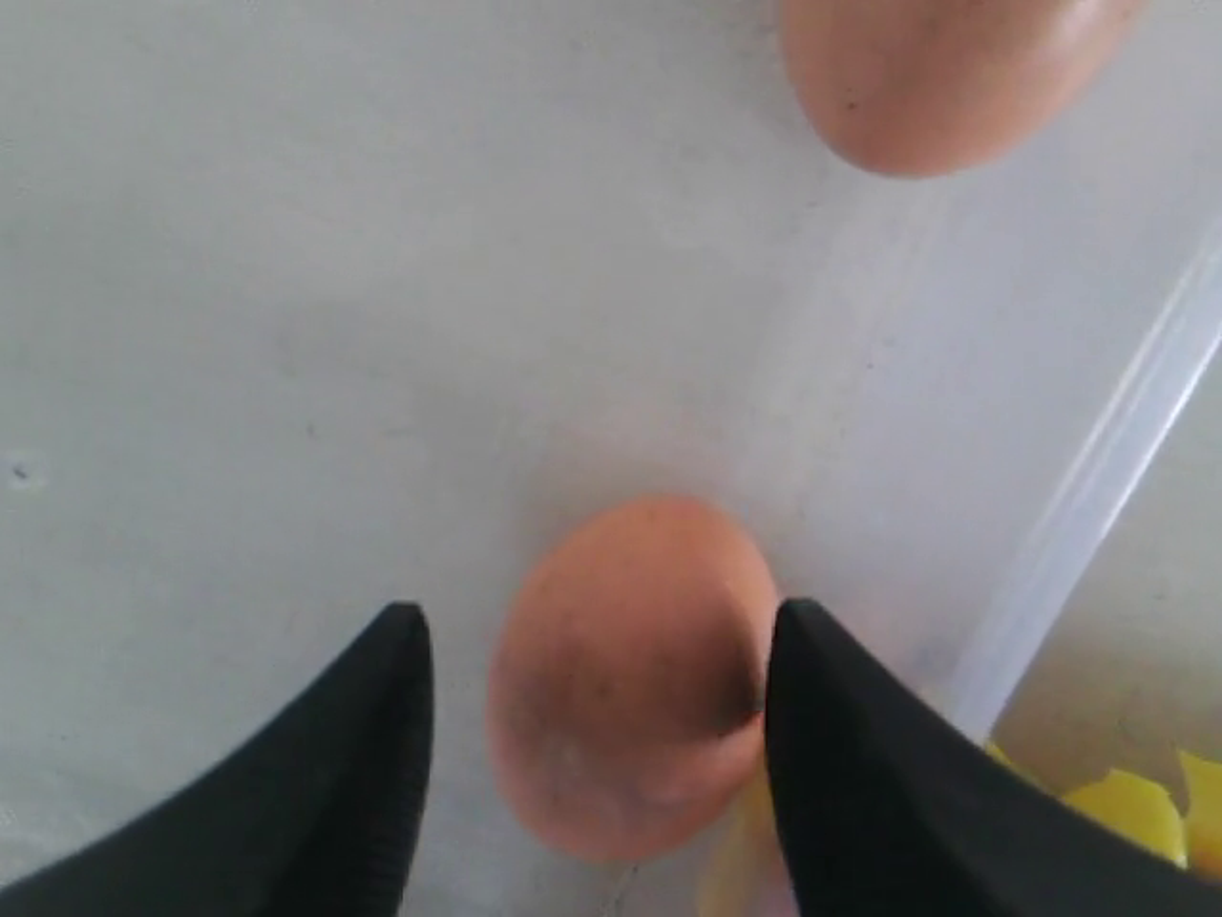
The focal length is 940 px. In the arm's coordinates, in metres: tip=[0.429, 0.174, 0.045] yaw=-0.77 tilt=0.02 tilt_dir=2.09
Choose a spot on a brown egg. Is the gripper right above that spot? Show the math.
Brown egg: at (625, 686)
Going straight down, the gripper lands at: (604, 647)
Error right in the picture ≈ 0.002 m
Error up in the picture ≈ -0.005 m
Picture right, in the arm's axes = (cos(yaw), sin(yaw)) = (cos(-0.77), sin(-0.77)) = (0.718, -0.696)
Picture up, in the arm's axes = (-sin(yaw), cos(yaw)) = (0.696, 0.718)
Move = error right × picture right + error up × picture up = 0.002 × (0.718, -0.696) + (-0.005) × (0.696, 0.718) = (-0.002, -0.005) m
New position = tip + move = (0.429, 0.174) + (-0.002, -0.005) = (0.427, 0.169) m
Length of the move = √((-0.002)² + (-0.005)²) = 0.005 m
Lined up (within 0.02 m)? 0.005 < 0.02, so yes
